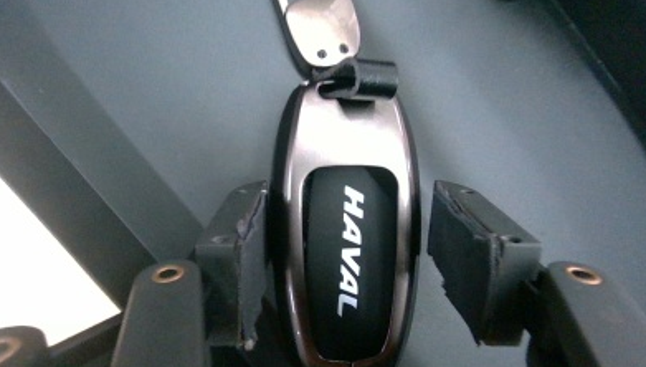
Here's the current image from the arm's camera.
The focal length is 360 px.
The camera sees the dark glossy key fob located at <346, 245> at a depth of 3.4in.
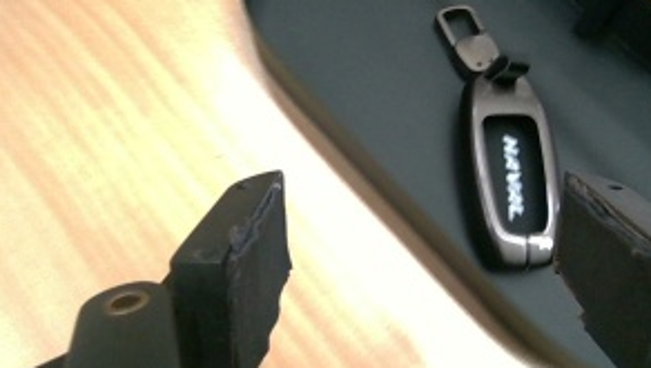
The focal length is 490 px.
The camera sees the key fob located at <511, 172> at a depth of 7.9in.
